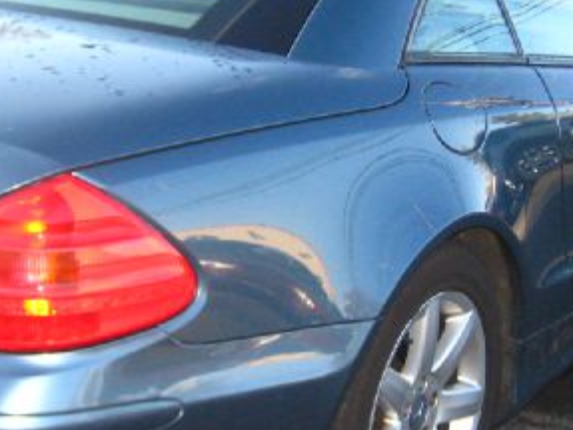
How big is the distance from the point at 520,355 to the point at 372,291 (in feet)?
2.92

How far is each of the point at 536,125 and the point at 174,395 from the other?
1.44 meters

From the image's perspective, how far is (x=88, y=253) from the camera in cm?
229

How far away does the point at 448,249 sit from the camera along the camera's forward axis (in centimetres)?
300

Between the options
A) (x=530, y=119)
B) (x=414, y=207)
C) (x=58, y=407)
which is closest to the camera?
(x=58, y=407)

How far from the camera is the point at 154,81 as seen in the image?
104 inches

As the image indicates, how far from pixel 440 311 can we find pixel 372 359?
389mm

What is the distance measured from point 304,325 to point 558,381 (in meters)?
2.08

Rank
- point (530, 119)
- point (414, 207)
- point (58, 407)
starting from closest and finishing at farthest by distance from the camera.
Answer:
1. point (58, 407)
2. point (414, 207)
3. point (530, 119)

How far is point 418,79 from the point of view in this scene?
310 centimetres

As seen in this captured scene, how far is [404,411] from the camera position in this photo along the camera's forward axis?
2.98 m

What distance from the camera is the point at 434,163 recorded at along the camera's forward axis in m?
2.98

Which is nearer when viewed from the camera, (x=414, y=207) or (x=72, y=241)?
(x=72, y=241)

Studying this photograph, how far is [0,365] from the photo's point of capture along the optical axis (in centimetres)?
223

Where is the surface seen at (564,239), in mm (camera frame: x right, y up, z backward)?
(704, -61, -3555)

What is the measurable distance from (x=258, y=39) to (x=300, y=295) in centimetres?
66

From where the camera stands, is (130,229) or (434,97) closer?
(130,229)

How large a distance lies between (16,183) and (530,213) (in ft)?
4.92

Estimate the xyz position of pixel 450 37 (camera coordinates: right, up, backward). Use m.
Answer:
(0.39, 0.43, -3.33)

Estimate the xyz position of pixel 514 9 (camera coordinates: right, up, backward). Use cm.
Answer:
(60, 54, -367)

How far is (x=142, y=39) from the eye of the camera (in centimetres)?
294

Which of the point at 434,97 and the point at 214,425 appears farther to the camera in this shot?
the point at 434,97

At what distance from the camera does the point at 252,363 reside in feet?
8.08
